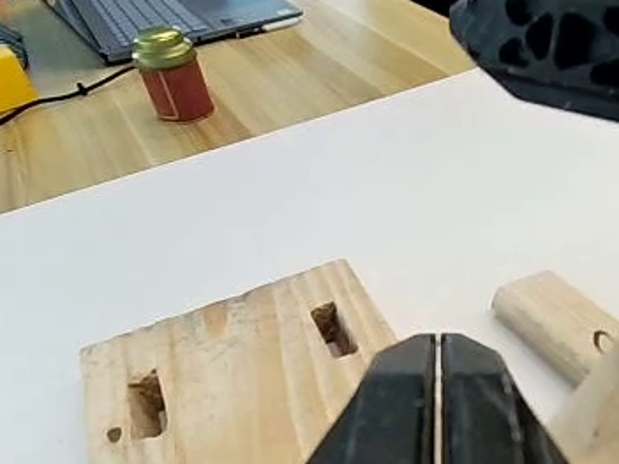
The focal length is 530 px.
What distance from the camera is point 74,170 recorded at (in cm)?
51.1

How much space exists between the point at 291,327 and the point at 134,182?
0.239 metres

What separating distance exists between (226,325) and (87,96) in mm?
432

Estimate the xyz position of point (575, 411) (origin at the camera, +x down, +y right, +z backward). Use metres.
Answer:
(0.028, 0.042, -0.076)

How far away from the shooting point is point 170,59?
1.759 feet

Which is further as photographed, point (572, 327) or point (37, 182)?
point (37, 182)

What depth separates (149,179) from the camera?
0.452 meters

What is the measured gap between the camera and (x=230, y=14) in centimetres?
74.7

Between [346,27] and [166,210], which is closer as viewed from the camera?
[166,210]

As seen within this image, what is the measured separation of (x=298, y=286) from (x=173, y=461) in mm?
99

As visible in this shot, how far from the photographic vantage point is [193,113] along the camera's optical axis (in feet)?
1.834

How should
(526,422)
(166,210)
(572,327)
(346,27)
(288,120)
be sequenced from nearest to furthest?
(526,422) < (572,327) < (166,210) < (288,120) < (346,27)

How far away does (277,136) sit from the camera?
0.481 meters

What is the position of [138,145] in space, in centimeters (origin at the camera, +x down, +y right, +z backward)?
(-7.3, -14.6, -53.2)

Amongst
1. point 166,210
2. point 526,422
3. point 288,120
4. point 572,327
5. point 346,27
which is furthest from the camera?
point 346,27

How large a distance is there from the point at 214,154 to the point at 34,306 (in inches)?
6.89

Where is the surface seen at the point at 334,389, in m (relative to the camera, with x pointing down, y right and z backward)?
(0.068, 0.010, -0.227)

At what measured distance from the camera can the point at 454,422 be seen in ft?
0.209

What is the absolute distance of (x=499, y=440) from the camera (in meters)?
0.059

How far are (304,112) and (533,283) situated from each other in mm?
326

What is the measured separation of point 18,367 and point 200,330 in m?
0.116

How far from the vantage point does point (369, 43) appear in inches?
25.90

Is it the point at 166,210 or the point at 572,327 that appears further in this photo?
the point at 166,210
